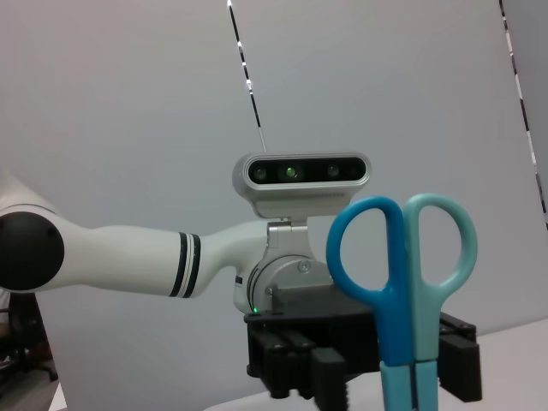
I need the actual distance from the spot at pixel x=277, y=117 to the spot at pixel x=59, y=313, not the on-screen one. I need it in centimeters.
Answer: 44.9 cm
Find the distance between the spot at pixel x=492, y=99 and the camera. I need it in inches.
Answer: 31.4 in
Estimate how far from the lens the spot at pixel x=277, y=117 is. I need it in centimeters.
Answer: 79.3 cm
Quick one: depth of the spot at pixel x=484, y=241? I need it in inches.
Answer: 32.0 in
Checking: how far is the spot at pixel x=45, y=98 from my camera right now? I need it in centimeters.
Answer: 77.6 cm
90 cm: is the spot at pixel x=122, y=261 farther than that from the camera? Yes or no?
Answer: no
